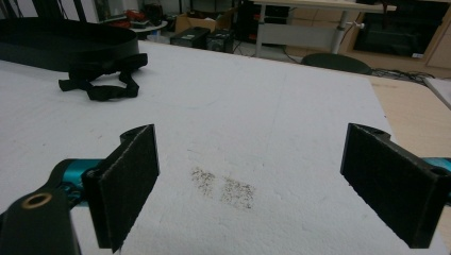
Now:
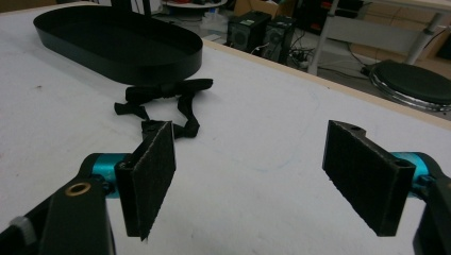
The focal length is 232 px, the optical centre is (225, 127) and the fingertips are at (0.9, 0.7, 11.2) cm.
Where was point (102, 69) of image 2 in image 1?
[43, 62]
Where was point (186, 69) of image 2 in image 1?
[124, 53]
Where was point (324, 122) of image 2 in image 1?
[246, 77]
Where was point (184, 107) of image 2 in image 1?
[124, 75]
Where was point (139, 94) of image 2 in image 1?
[81, 69]
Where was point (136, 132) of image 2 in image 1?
[83, 99]
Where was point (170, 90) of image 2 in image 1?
[110, 67]
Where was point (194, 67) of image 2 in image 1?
[131, 52]
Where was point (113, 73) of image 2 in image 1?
[54, 64]
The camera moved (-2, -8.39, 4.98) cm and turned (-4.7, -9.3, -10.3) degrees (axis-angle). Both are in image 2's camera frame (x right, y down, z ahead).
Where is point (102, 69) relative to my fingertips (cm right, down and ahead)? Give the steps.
Same point in image 1: (43, 62)
Lens distortion: small
Corrected for the turn = (43, 62) rotated by (4.7, 9.3, 10.3) degrees = (107, 22)
Shift in y = 22 − 69 = -47 px
Pixels from centre = 22 − 127 = -105 px
Depth = (focal length × move down − pixels from centre × move ahead) / shift = (232 × (-8.39) − (-105) × 4.98) / (-47) = (-1946.48 − (-522.9)) / (-47) = -1423.58 / (-47) = 30.3 cm
Right of the camera = (x − centre x) × depth / focal length = (102 − 225) × 30.3 / 232 = -16.1 cm
Down from the camera = (y − centre y) × depth / focal length = (69 − 127) × 30.3 / 232 = -7.6 cm
From the fingertips = (right, down, depth) − fingertips = (-16.1, -7.6, 30.3) − (0.9, 0.7, 11.2) = (-17.0, -8.3, 19.1) cm
Between the fingers? no
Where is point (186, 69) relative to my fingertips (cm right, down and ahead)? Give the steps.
Same point in image 1: (124, 53)
Lens distortion: small
Corrected for the turn = (124, 53) rotated by (4.7, 9.3, 10.3) degrees = (179, 22)
Shift in y = 22 − 69 = -47 px
Pixels from centre = 22 − 127 = -105 px
Depth = (focal length × move down − pixels from centre × move ahead) / shift = (232 × (-8.39) − (-105) × 4.98) / (-47) = (-1946.48 − (-522.9)) / (-47) = -1423.58 / (-47) = 30.3 cm
Right of the camera = (x − centre x) × depth / focal length = (186 − 225) × 30.3 / 232 = -5.1 cm
Down from the camera = (y − centre y) × depth / focal length = (69 − 127) × 30.3 / 232 = -7.6 cm
From the fingertips = (right, down, depth) − fingertips = (-5.1, -7.6, 30.3) − (0.9, 0.7, 11.2) = (-6.0, -8.3, 19.1) cm
Between the fingers? no
